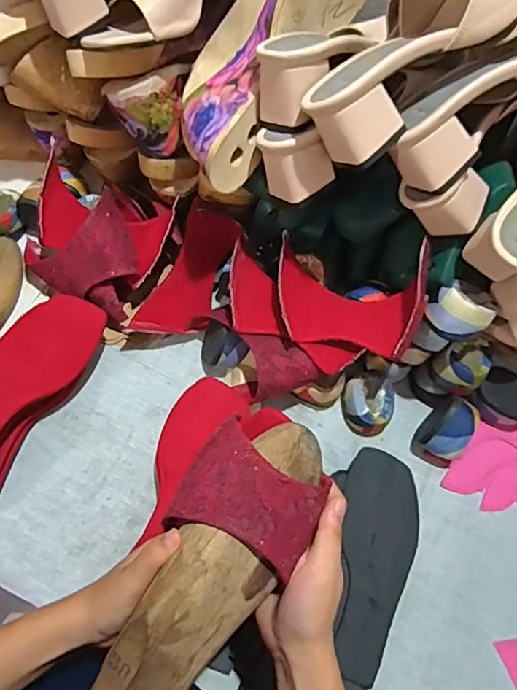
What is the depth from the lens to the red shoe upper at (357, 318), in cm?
50.6
